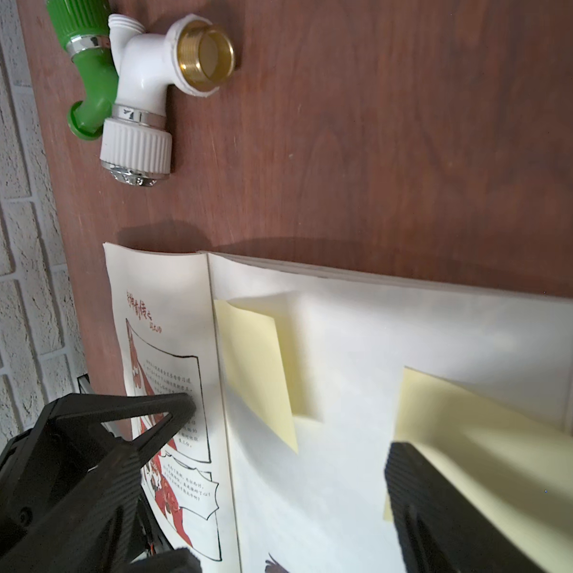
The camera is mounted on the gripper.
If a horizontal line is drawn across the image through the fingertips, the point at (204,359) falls above it.
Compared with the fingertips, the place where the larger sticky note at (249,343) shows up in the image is higher.
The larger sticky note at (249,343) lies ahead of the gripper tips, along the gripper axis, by 7.1 cm.
